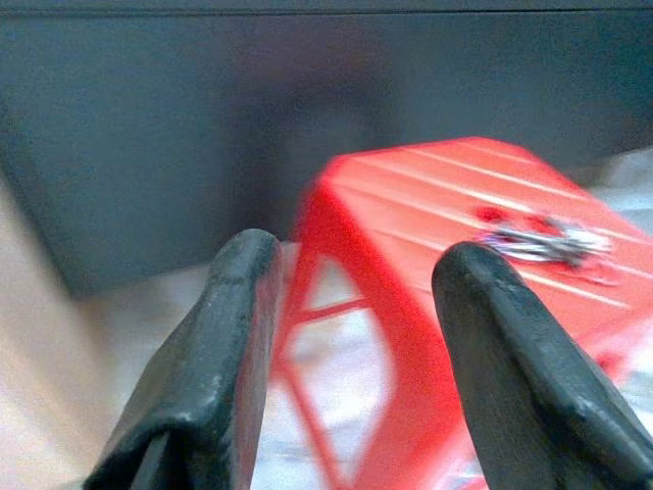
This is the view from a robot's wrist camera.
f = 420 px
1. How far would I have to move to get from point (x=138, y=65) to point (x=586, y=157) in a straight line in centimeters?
86.6
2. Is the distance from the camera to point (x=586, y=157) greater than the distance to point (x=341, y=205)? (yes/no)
yes
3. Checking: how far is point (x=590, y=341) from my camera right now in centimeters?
29.0
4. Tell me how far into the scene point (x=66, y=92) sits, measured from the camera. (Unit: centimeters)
35.7
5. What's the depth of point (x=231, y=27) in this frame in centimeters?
38.2
